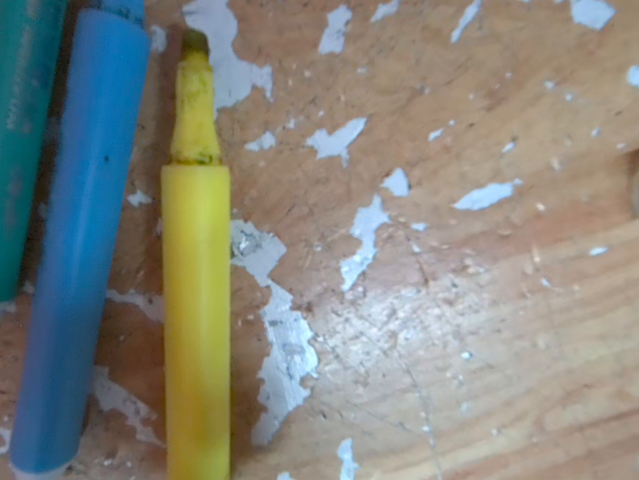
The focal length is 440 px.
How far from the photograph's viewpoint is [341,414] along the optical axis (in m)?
0.120

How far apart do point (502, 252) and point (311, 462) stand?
0.237 ft

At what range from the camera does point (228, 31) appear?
100 mm

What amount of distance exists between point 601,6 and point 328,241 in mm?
82

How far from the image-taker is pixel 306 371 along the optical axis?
116mm

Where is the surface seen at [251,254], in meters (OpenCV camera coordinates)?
(-0.018, 0.003, 0.108)

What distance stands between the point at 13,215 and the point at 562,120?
0.429ft

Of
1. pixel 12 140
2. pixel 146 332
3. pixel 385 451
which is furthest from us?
pixel 385 451

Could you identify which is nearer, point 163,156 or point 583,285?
point 163,156

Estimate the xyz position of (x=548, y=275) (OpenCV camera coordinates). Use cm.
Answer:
(5.8, 0.9, 12.9)

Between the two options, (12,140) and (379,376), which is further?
(379,376)

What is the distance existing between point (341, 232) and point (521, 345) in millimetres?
59

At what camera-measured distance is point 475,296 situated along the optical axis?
0.124 meters

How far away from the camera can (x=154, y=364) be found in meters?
0.105

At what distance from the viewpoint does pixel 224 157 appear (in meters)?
0.103

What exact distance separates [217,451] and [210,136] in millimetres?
69

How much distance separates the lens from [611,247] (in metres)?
0.132

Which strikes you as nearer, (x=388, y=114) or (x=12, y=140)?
(x=12, y=140)

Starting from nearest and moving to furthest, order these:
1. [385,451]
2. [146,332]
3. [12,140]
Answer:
[12,140], [146,332], [385,451]

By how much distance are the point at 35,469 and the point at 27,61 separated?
0.271 ft

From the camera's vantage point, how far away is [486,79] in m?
0.117

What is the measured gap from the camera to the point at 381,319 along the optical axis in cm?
11.9

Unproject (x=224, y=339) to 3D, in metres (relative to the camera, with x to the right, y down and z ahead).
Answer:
(-0.022, 0.022, 0.099)
